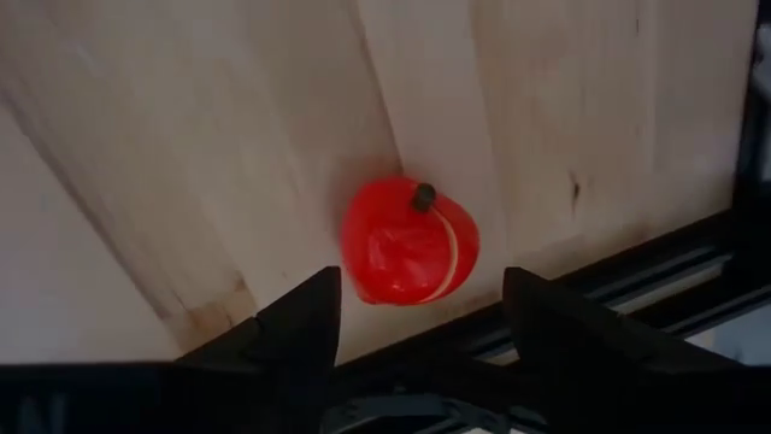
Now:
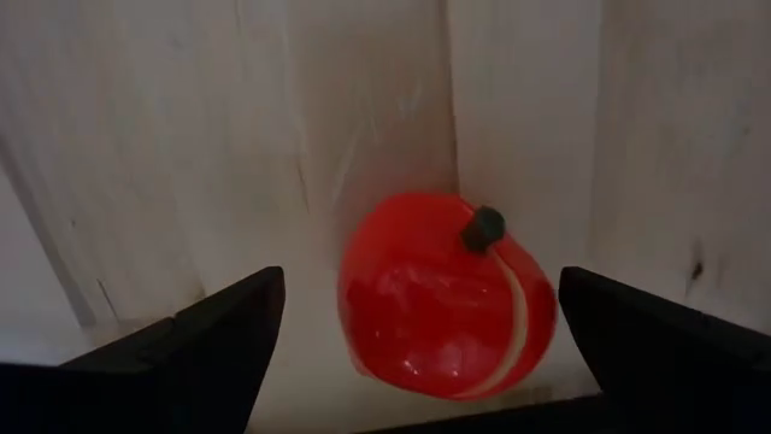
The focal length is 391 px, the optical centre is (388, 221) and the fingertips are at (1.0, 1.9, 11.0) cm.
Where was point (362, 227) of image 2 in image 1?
[346, 206]
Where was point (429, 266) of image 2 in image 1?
[395, 226]
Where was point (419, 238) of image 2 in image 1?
[385, 206]
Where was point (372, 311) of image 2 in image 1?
[368, 261]
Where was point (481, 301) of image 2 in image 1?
[429, 240]
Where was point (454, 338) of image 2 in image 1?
[420, 266]
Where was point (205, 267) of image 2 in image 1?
[238, 252]
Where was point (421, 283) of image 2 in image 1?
[392, 238]
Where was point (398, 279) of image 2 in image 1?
[378, 238]
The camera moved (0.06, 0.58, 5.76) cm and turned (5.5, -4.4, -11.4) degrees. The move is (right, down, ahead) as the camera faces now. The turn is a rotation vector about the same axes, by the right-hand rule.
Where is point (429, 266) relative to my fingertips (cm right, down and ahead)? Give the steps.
Match in image 1: (395, 226)
Lens distortion: small
Corrected for the turn = (395, 226) rotated by (-5.5, 4.4, 11.4) degrees = (420, 268)
Disparity in x = 420 − 429 = -9 px, too small to triangulate
Depth by eye ≈ 9.4 cm
Right of the camera = (x − centre x) × depth ÷ focal length = (429 − 388) × 9.4 ÷ 391 = 1.0 cm
Down from the camera = (y − centre y) × depth ÷ focal length = (266 − 221) × 9.4 ÷ 391 = 1.1 cm
Offset = (right, down, depth) − fingertips = (1.0, 1.1, 9.4) − (1.0, 1.9, 11.0) = (0.0, -0.8, -1.6) cm
Would the fingertips close on that exact spot? maybe
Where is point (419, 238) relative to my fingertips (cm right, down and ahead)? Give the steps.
Match in image 1: (385, 206)
Lens distortion: small
Corrected for the turn = (385, 206) rotated by (-5.5, 4.4, 11.4) degrees = (414, 246)
Disparity in y = 246 − 238 = 8 px, too small to triangulate
Depth by eye ≈ 9.9 cm
Right of the camera = (x − centre x) × depth ÷ focal length = (419 − 388) × 9.9 ÷ 391 = 0.8 cm
Down from the camera = (y − centre y) × depth ÷ focal length = (238 − 221) × 9.9 ÷ 391 = 0.4 cm
Offset = (right, down, depth) − fingertips = (0.8, 0.4, 9.9) − (1.0, 1.9, 11.0) = (-0.2, -1.5, -1.1) cm
Would the fingertips close on that exact spot? maybe
